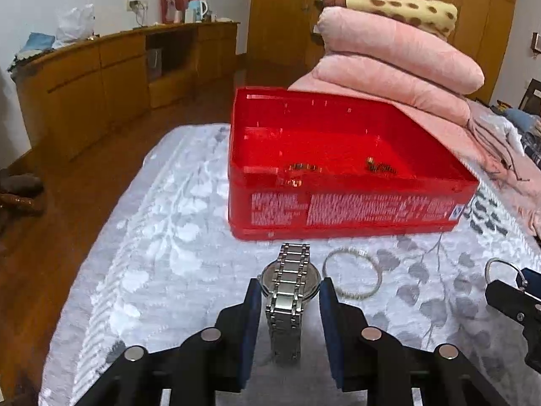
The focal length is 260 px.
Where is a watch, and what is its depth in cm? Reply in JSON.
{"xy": [291, 280], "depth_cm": 11.9}
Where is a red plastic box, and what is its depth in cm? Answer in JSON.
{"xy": [328, 197], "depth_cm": 19.1}
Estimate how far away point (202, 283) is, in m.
0.176
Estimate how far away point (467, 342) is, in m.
0.156
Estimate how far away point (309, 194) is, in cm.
18.6
